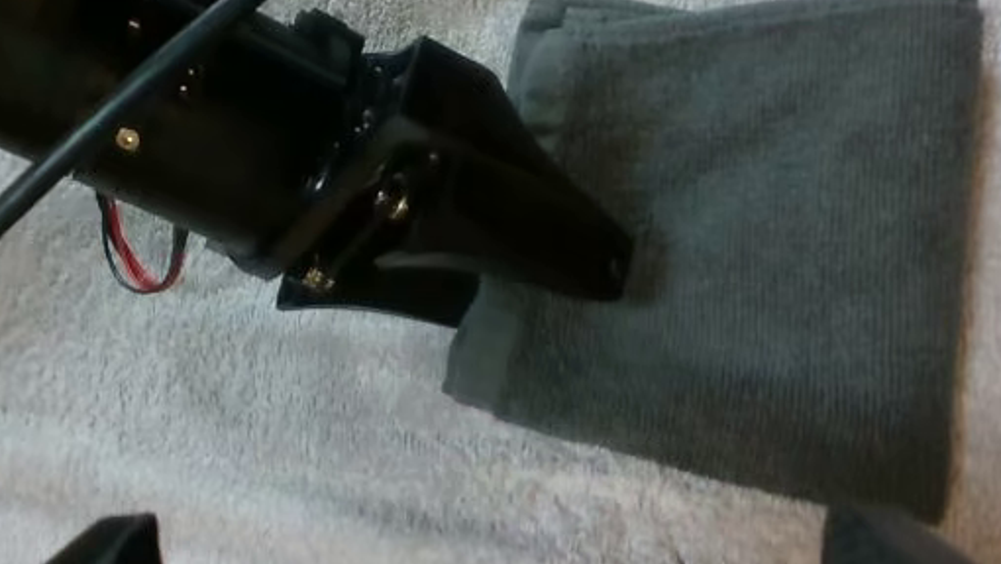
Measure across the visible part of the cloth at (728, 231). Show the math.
True span ≈ 14.2 cm
Edges: (691, 471), (763, 5)
Span in the image = √((763 - 691)² + (471 - 5)²) = 472 px
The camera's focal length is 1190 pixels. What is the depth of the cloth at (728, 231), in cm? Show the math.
Depth = focal length · true span / span in the image = 1190 · 14.2 / 472 = 35.8 cm
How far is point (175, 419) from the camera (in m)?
0.403
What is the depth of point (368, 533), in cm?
37.2
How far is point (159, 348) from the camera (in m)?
0.411
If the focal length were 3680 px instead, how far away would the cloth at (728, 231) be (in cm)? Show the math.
Depth = focal length · true span / span in the image = 3680 · 14.2 / 472 = 110.7 cm
